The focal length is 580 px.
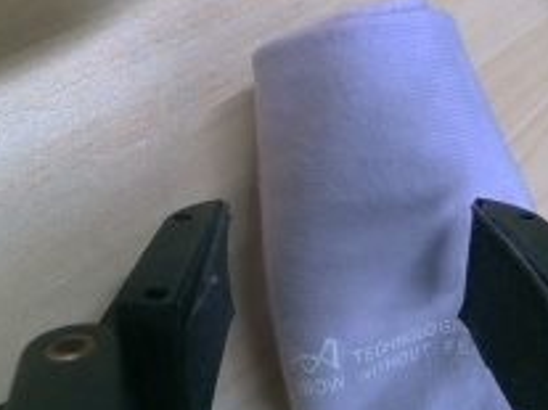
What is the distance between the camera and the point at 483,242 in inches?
3.48

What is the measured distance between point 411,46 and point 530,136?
0.07 metres

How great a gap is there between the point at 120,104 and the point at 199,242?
0.156ft

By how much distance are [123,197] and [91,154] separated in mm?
10

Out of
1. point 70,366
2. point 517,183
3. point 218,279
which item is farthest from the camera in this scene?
point 517,183

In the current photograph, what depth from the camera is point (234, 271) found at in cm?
12.6

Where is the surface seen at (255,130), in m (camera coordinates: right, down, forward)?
(-0.004, -0.017, 0.130)

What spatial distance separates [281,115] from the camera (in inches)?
4.48

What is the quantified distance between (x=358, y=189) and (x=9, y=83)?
0.07 meters

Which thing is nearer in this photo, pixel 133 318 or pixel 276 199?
pixel 133 318

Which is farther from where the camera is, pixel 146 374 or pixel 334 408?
pixel 334 408

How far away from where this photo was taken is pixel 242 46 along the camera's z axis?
0.13m

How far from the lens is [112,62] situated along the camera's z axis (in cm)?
11.8

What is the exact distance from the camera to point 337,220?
110mm

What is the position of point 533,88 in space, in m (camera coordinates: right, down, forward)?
(0.076, -0.034, 0.166)

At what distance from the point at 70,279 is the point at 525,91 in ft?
0.44

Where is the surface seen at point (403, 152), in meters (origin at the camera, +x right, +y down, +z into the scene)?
(0.025, -0.010, 0.109)

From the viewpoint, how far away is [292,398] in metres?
0.11

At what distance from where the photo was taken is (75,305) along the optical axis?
113 millimetres

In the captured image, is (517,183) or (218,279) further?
(517,183)

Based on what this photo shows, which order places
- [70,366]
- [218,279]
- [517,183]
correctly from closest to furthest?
1. [70,366]
2. [218,279]
3. [517,183]

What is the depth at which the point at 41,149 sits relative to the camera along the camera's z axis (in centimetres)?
11.1

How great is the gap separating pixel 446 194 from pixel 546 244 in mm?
30
